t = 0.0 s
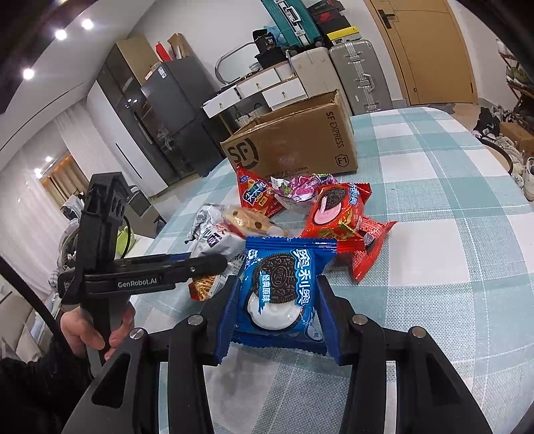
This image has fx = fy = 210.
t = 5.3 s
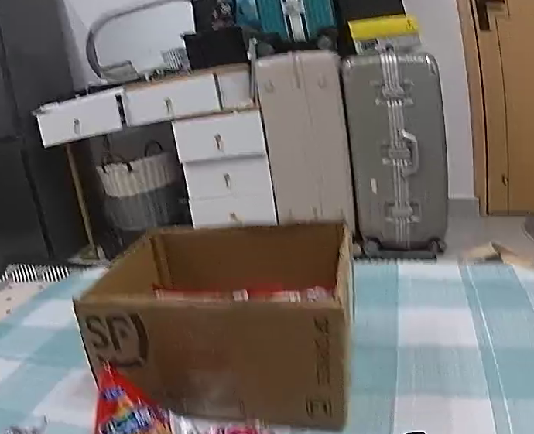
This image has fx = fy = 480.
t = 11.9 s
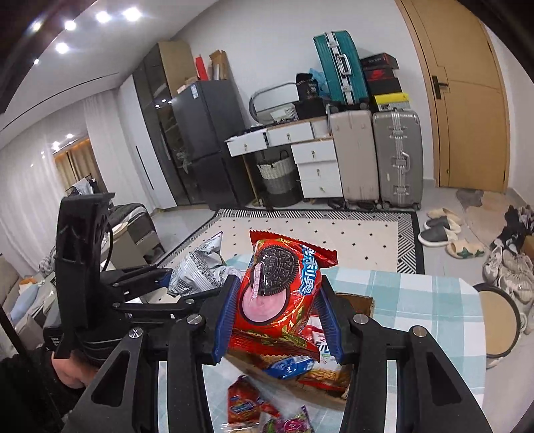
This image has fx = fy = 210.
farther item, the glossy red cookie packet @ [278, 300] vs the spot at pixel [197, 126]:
The spot at pixel [197, 126]
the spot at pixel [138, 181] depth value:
294 centimeters
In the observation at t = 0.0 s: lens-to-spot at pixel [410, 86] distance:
130 centimeters
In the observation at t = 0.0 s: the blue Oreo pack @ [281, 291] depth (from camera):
10 centimeters
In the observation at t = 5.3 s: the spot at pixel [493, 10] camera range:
183 centimeters
